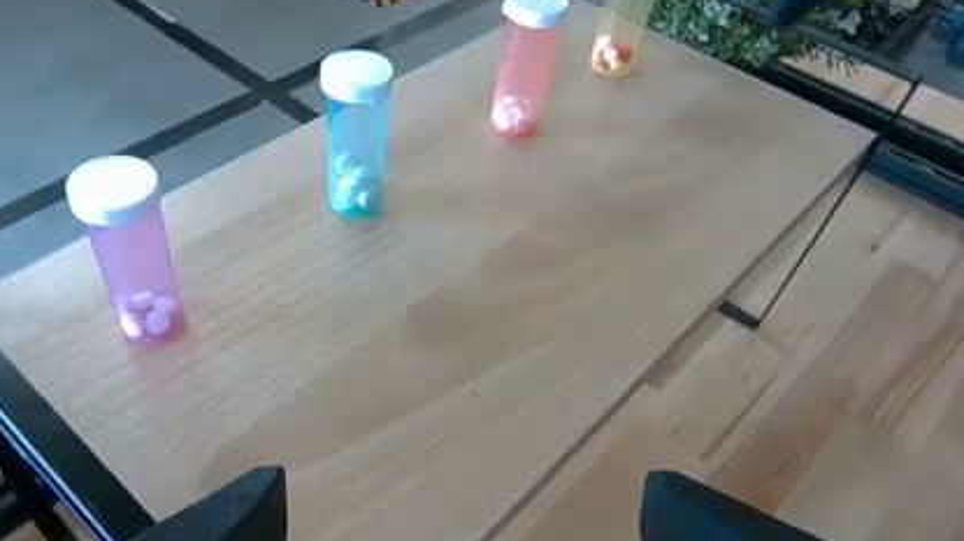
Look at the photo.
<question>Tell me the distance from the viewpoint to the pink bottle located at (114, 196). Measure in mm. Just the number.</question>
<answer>220</answer>
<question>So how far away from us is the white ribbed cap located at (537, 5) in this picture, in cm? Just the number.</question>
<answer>32.0</answer>
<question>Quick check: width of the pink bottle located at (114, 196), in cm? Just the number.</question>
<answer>2.2</answer>
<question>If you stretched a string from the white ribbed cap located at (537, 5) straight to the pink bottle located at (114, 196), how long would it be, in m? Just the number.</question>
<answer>0.203</answer>
